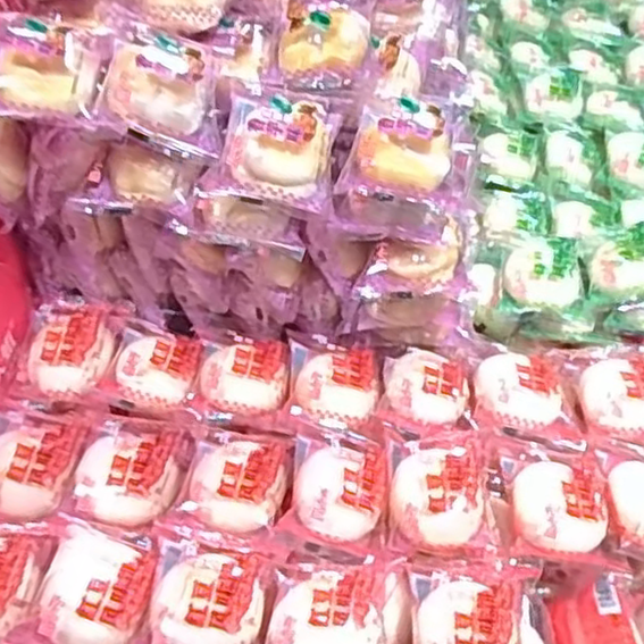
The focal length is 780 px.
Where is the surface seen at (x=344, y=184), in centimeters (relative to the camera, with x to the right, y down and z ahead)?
(1.3, -8.0, 45.5)

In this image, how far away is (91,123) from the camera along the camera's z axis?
43.5 centimetres

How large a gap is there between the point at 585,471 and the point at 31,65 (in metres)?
0.407

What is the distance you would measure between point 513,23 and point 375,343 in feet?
1.565

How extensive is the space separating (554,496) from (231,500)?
0.190 metres

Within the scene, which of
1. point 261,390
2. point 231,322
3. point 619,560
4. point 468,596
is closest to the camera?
point 468,596

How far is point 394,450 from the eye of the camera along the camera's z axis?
0.491 m

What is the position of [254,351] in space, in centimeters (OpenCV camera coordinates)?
(-4.5, 2.0, 52.9)

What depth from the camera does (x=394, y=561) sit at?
1.486ft

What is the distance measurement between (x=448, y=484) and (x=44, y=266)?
319 millimetres

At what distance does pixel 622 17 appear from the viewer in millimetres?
888

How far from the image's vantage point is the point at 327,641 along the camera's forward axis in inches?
15.54

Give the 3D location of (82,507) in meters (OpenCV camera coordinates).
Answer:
(-0.142, 0.110, 0.471)

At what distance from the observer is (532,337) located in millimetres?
590

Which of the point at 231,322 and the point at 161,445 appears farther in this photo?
the point at 231,322

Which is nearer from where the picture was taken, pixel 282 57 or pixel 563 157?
pixel 282 57

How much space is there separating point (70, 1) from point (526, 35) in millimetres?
528

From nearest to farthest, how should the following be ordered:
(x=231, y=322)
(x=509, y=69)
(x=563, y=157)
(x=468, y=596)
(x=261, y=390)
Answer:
(x=468, y=596) → (x=261, y=390) → (x=231, y=322) → (x=563, y=157) → (x=509, y=69)

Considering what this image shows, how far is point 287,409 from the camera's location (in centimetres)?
52.4

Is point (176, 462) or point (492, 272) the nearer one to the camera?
point (176, 462)

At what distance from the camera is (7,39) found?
43.3 cm

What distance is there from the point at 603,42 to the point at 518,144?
22.9 centimetres

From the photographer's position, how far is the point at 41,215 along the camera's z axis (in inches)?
19.20
